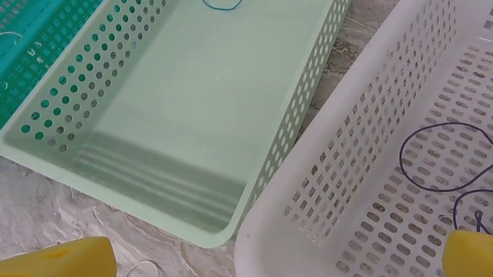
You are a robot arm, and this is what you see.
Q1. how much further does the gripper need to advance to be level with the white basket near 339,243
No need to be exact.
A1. About 14 centimetres.

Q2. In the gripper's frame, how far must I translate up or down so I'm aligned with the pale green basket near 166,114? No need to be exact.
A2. Down by 8 centimetres.

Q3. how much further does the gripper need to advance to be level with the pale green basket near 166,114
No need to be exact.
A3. About 28 centimetres.

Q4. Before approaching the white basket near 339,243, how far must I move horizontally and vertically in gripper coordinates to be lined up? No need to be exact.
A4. Right by 5 centimetres and down by 13 centimetres.

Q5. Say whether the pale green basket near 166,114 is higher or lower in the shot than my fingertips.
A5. Higher.

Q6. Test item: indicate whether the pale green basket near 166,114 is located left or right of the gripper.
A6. Left.

